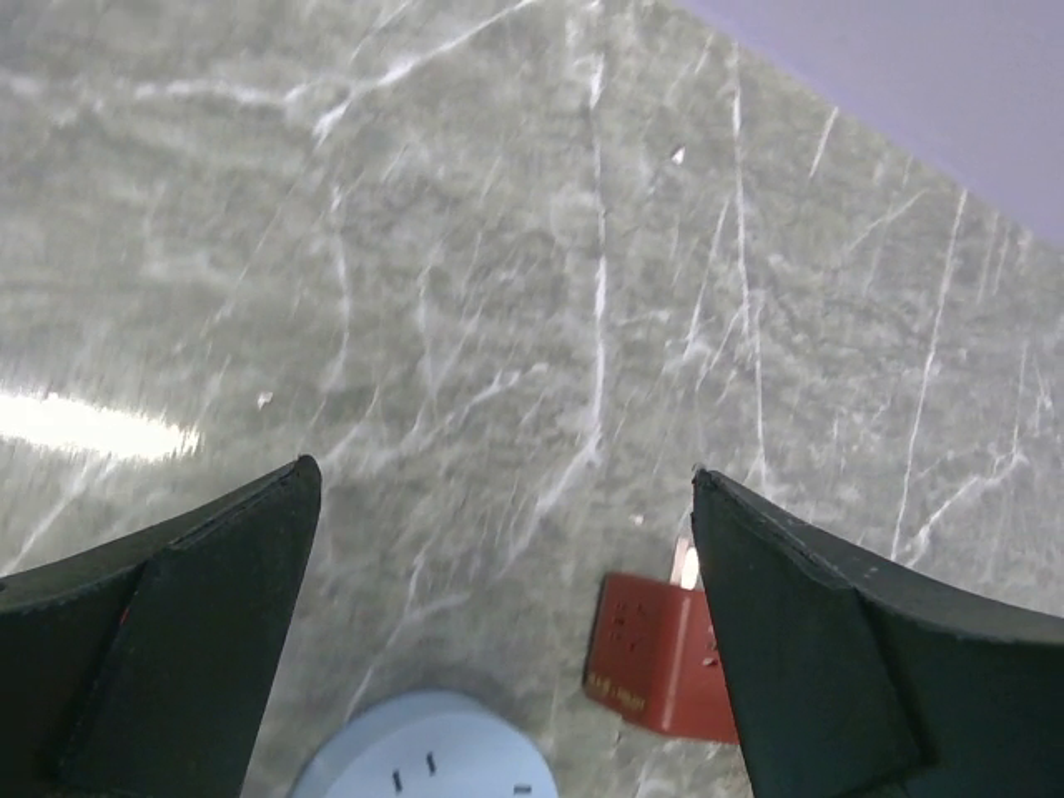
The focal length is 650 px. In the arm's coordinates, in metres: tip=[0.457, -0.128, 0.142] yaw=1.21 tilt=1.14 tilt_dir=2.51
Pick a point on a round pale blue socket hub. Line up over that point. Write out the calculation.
Round pale blue socket hub: pixel (429, 743)
Spot straight below the gripper: (360, 496)
Error right in the image ≈ 0.023 m
Error up in the image ≈ -0.087 m
Image right, in the arm's axes = (cos(yaw), sin(yaw)) = (cos(1.21), sin(1.21)) = (0.353, 0.936)
Image up, in the arm's axes = (-sin(yaw), cos(yaw)) = (-0.936, 0.353)
Move = error right × image right + error up × image up = 0.023 × (0.353, 0.936) + (-0.087) × (-0.936, 0.353) = (0.090, -0.009) m
Target = tip + move = (0.457, -0.128) + (0.090, -0.009) = (0.547, -0.137) m
Length of the move = √(0.090² + (-0.009)²) = 0.090 m
Lined up to begin with (within 0.02 m)? 0.090 ≥ 0.02, so no
